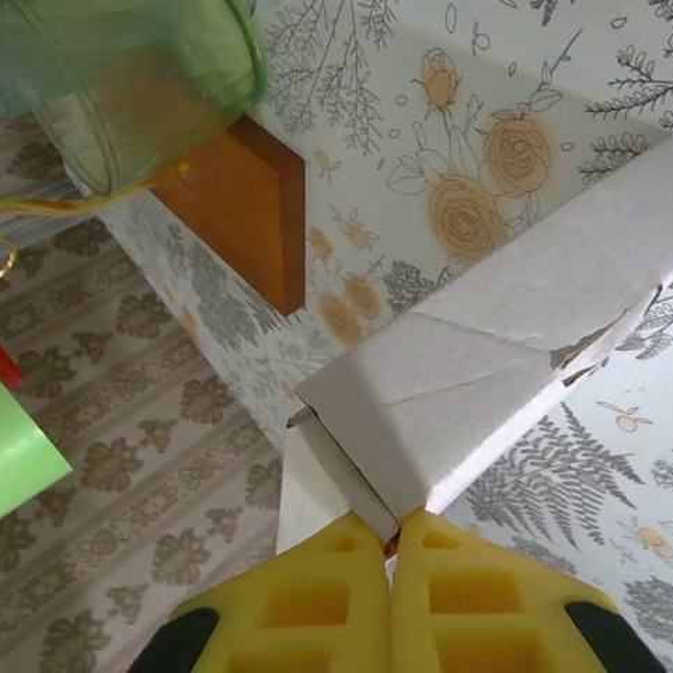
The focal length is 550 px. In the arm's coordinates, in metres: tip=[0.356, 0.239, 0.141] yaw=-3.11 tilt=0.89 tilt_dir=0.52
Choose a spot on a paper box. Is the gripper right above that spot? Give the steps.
Paper box: at (425, 403)
Spot straight below the gripper: (469, 470)
Gap right in the image ≈ -0.012 m
Gap up in the image ≈ 0.010 m
Image right, in the arm's axes = (cos(yaw), sin(yaw)) = (cos(-3.11), sin(-3.11)) = (-1.000, -0.032)
Image up, in the arm's axes = (-sin(yaw), cos(yaw)) = (0.032, -1.000)
Move = gap right × image right + gap up × image up = -0.012 × (-1.000, -0.032) + 0.010 × (0.032, -1.000) = (0.012, -0.010) m
Target = tip + move = (0.356, 0.239) + (0.012, -0.010) = (0.368, 0.229) m
Distance to move = √(0.012² + (-0.010)²) = 0.016 m
Lined up (within 0.02 m)? 0.016 < 0.02, so yes
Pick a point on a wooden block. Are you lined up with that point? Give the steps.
Wooden block: at (237, 196)
Spot straight below the gripper: (469, 470)
Gap right in the image ≈ -0.235 m
Gap up in the image ≈ -0.081 m (as if seen from straight overhead; perspective puts the point's pixel above the landing spot)
Image right, in the arm's axes = (cos(yaw), sin(yaw)) = (cos(-3.11), sin(-3.11)) = (-1.000, -0.032)
Image up, in the arm's axes = (-sin(yaw), cos(yaw)) = (0.032, -1.000)
Move = gap right × image right + gap up × image up = -0.235 × (-1.000, -0.032) + (-0.081) × (0.032, -1.000) = (0.232, 0.089) m
Target = tip + move = (0.356, 0.239) + (0.232, 0.089) = (0.588, 0.328) m
Distance to move = √(0.232² + 0.089²) = 0.248 m
Lined up (within 0.02 m)? 0.248 ≥ 0.02, so no
